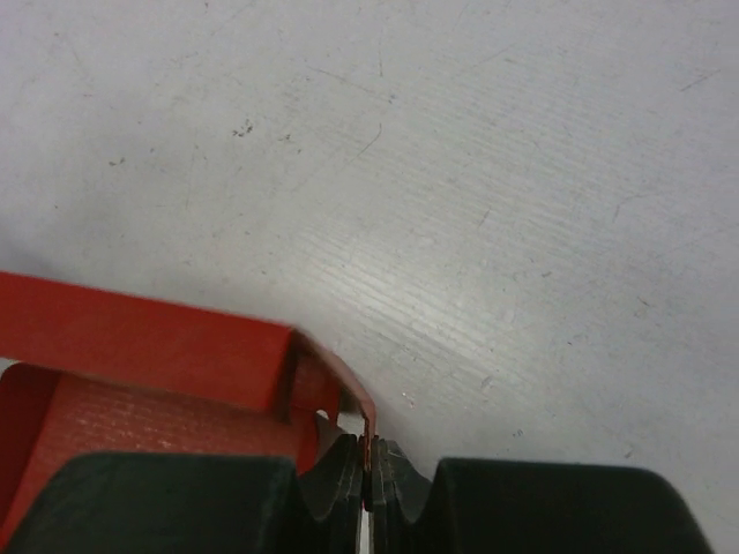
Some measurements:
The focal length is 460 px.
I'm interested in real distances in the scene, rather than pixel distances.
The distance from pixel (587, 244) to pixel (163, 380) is 161mm.
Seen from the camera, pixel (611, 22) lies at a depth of 208mm.
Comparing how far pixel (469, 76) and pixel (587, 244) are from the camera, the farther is pixel (469, 76).
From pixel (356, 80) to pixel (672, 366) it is 191mm.
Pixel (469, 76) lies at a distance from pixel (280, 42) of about 110mm.
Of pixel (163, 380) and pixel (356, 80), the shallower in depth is pixel (163, 380).
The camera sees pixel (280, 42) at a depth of 253mm.
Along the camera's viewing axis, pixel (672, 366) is 163mm out.
